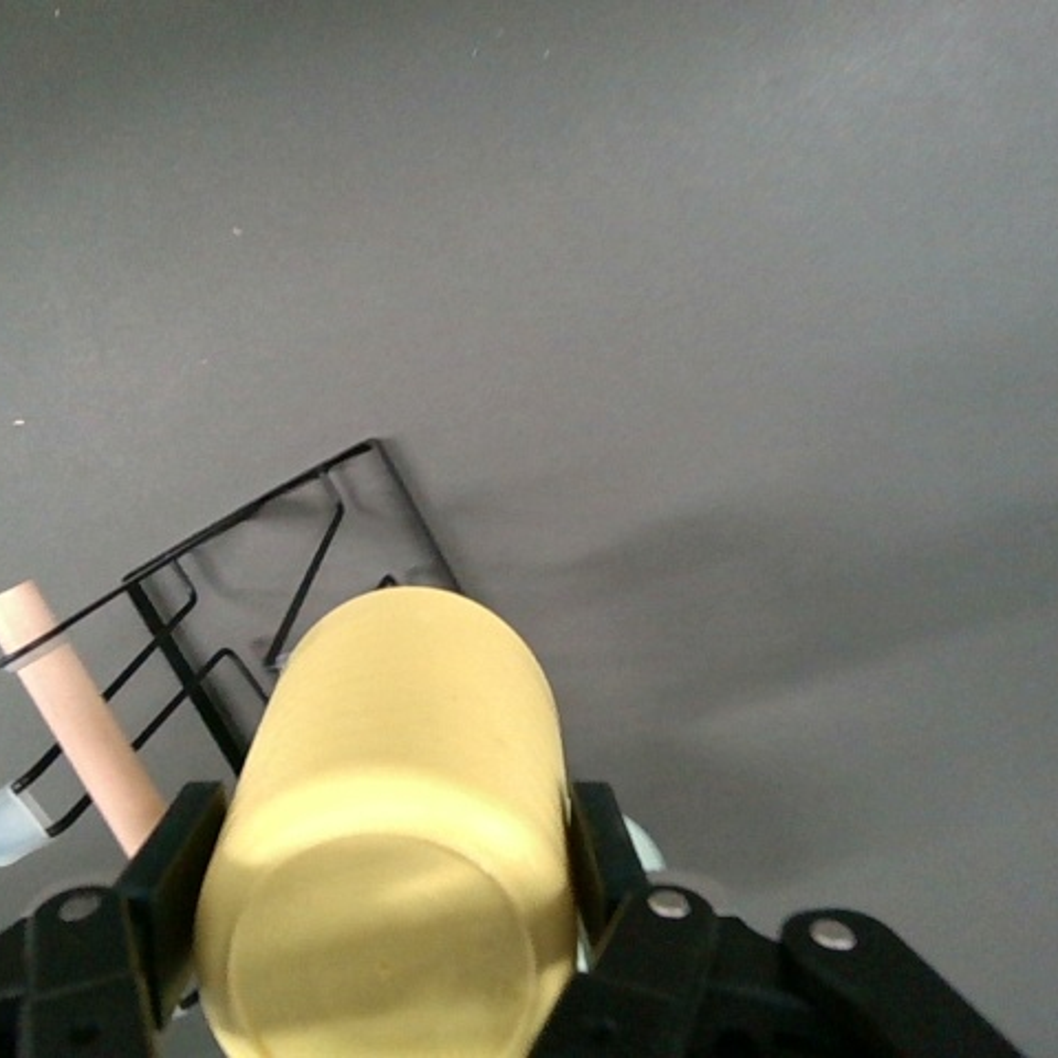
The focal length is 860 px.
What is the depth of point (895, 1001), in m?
0.092
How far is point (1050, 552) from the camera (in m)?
0.349
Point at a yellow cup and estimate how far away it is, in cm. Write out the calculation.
Position in the image: (389, 913)
Edges: (225, 823), (565, 823)
Apparent span = 565 - 225 = 340 px
Actual span: about 5.3 cm
Distance from the camera = focal length * actual span / apparent span = 860 * 5.3 / 340 = 13.4 cm
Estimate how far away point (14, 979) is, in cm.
10.4
